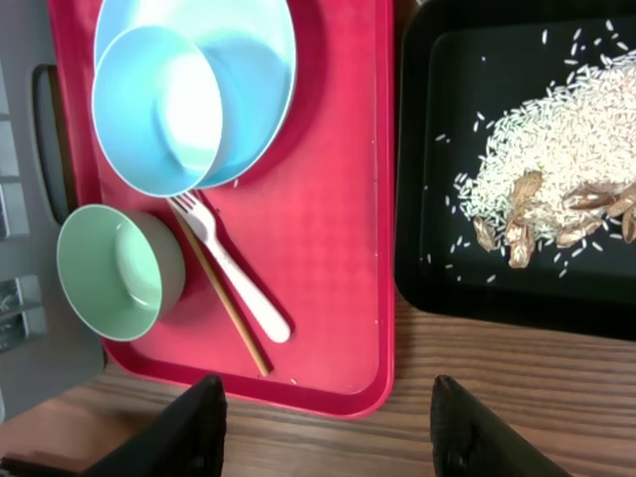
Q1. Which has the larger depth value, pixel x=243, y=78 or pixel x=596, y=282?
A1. pixel x=243, y=78

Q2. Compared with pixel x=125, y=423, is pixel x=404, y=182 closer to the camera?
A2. yes

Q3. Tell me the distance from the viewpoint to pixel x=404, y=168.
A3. around 27.8 cm

